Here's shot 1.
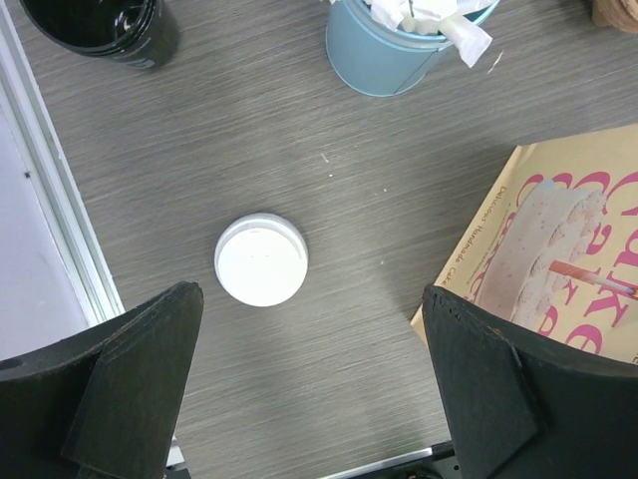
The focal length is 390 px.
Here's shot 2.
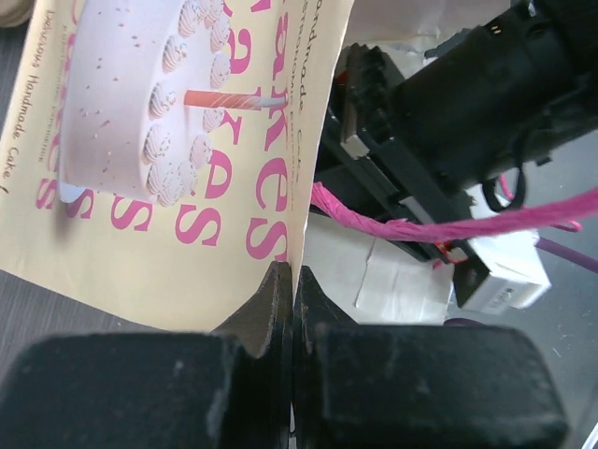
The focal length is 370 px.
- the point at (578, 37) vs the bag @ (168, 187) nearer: The point at (578, 37).
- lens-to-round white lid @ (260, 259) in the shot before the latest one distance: 14.5 inches.
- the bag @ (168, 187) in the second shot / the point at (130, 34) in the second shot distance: 2.6 inches.
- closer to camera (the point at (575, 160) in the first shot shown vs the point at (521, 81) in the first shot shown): The point at (575, 160) in the first shot shown.
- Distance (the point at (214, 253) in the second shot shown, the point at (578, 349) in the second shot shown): 21.6 inches.
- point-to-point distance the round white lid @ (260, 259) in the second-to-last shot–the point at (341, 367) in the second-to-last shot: 5.8 inches.
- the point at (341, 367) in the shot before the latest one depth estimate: 16.4 inches.
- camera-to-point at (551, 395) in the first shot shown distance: 2.7 inches.
